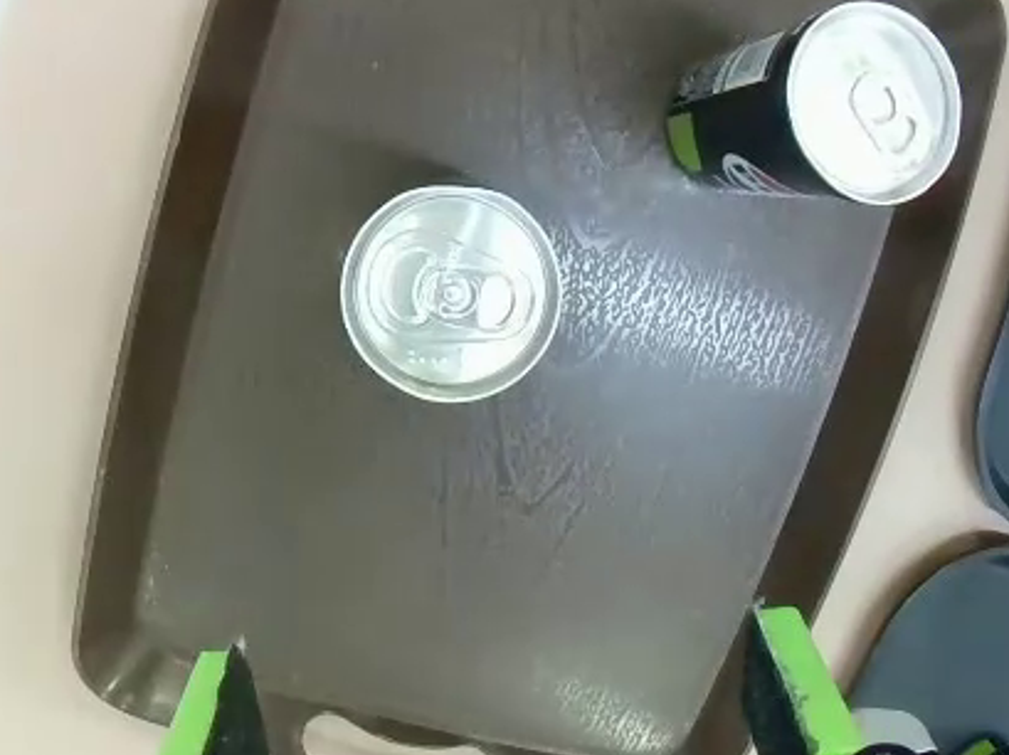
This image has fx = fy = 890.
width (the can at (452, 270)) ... 51 mm
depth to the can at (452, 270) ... 207 mm
